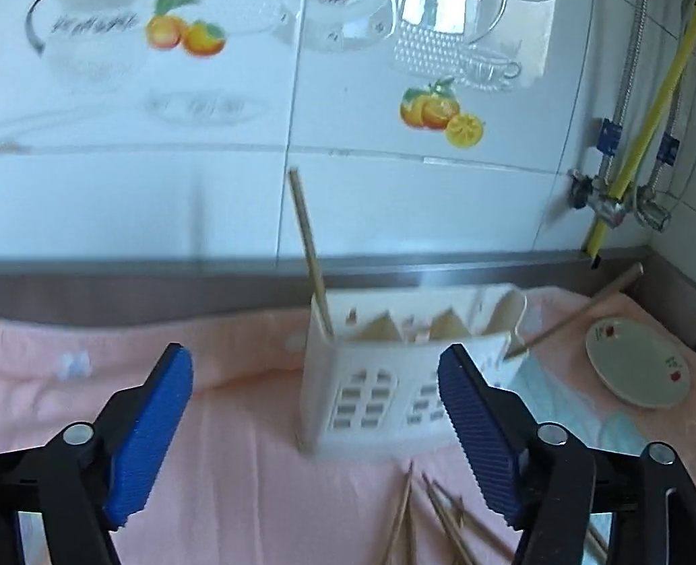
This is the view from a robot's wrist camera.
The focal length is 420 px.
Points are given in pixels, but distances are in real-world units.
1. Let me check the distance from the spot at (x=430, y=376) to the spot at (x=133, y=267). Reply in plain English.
Straight-line distance, the spot at (x=430, y=376) to the spot at (x=133, y=267): 27.4 cm.
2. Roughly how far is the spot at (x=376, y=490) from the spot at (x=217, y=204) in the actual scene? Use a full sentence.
Measured point to point, the spot at (x=376, y=490) and the spot at (x=217, y=204) are 28.8 cm apart.
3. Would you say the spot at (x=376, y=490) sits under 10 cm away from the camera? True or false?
False
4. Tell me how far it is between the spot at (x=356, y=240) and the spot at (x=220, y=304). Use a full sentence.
distance from the spot at (x=356, y=240) to the spot at (x=220, y=304) is roughly 14.8 cm
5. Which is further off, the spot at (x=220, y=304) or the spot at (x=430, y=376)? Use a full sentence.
Between the spot at (x=220, y=304) and the spot at (x=430, y=376), the greater distance from the camera belongs to the spot at (x=220, y=304).
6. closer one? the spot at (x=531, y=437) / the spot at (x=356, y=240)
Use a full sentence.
Between the spot at (x=531, y=437) and the spot at (x=356, y=240), the one more in the foreground is the spot at (x=531, y=437).
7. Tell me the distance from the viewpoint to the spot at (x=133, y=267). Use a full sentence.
The spot at (x=133, y=267) is at a depth of 34.3 cm.
